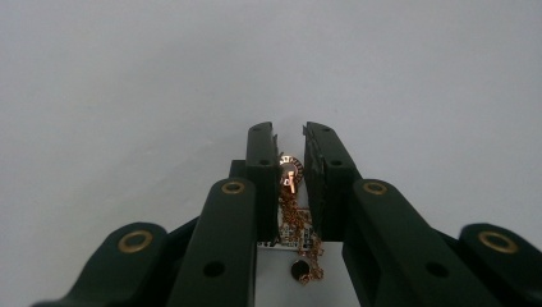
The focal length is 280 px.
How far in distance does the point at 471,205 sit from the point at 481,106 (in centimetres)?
5.1

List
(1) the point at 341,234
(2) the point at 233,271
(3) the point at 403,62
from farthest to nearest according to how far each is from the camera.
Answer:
(3) the point at 403,62 → (1) the point at 341,234 → (2) the point at 233,271

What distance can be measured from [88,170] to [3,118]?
0.148ft

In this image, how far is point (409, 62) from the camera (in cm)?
14.0

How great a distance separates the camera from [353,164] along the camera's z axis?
0.081 meters

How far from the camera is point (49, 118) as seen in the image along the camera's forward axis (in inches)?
4.62

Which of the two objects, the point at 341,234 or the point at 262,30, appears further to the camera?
the point at 262,30

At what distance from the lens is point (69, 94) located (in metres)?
0.122

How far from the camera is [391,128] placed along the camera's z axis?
0.126 metres

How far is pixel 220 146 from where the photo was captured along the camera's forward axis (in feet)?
0.388

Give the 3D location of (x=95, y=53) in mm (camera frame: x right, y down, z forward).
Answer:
(-83, -47, 129)

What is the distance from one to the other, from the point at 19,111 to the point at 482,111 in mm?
210

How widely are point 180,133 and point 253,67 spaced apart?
47 millimetres

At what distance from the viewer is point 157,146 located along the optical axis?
116 mm

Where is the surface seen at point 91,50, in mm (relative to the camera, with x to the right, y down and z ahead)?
(-85, -49, 130)

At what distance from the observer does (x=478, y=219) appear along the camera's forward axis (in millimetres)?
115

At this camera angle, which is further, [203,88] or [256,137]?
[203,88]
